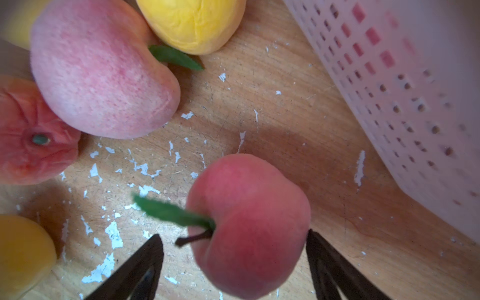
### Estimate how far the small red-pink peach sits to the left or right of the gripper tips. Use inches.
right 0.2 in

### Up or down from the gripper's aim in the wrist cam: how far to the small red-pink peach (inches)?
up 0.9 in

